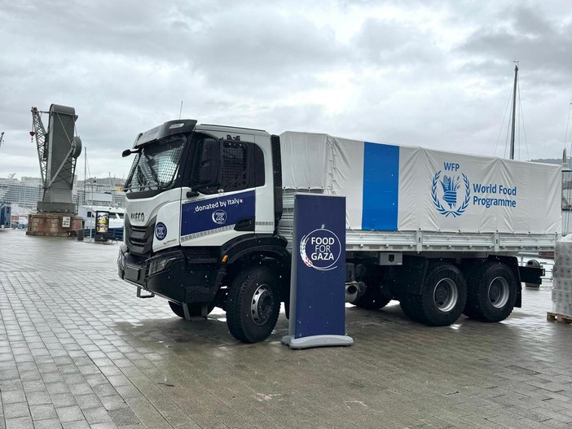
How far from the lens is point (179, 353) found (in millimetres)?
6637

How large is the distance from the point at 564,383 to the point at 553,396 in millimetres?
660

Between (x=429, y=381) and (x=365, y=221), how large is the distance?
286 centimetres

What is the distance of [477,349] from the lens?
24.6 ft

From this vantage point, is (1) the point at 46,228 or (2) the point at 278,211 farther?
(1) the point at 46,228

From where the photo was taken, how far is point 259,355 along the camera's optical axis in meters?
6.70

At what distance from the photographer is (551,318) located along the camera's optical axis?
1028 centimetres

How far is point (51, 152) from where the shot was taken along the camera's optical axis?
131 ft

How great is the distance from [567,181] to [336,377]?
1811 cm

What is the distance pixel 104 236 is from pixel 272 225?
28.7 metres

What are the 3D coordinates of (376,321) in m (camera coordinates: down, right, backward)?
(2.07, 1.73, -9.57)

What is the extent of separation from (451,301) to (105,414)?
268 inches

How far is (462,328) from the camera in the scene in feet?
30.2

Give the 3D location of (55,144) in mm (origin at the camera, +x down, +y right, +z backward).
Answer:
(-5666, -18677, -40281)

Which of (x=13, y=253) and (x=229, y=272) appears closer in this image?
(x=229, y=272)

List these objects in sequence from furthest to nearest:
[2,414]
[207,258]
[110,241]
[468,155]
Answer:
[110,241] → [468,155] → [207,258] → [2,414]

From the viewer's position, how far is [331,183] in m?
7.55

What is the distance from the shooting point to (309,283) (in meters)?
7.16

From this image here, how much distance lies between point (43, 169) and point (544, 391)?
45979mm

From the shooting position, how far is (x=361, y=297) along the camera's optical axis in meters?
10.8

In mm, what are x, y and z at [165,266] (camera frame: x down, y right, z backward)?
(700, -1614, -6691)

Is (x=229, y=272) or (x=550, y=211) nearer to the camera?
(x=229, y=272)

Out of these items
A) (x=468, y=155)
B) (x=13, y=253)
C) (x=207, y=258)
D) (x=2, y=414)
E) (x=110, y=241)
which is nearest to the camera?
(x=2, y=414)
